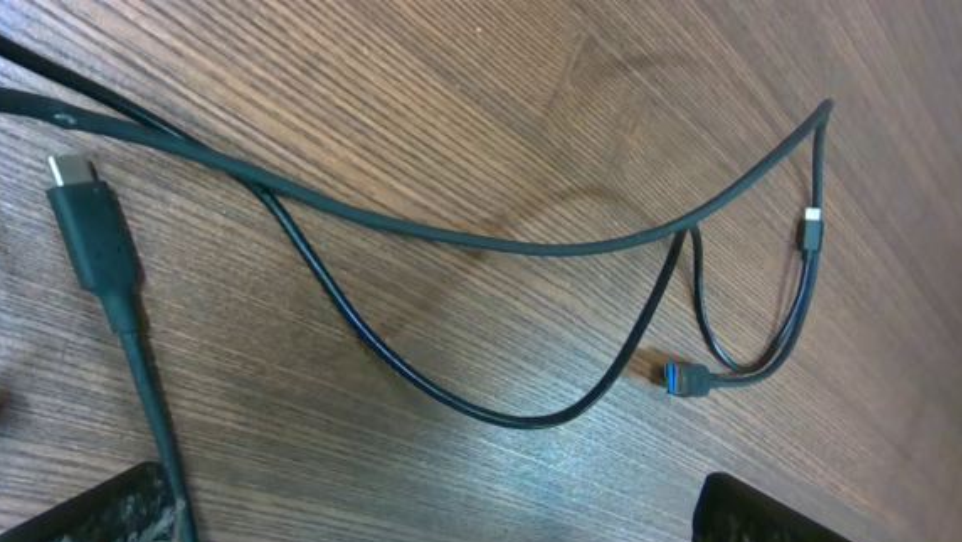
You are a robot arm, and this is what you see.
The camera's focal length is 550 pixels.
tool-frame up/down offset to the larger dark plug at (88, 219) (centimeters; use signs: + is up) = 3.6
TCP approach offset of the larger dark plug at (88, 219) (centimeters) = 4.6
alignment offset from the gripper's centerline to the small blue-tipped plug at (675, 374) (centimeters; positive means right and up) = [9.9, -5.6]
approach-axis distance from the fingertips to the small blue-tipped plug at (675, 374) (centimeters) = 12.3
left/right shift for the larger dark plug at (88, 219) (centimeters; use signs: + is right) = -7.8
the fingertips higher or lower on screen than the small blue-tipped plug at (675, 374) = lower
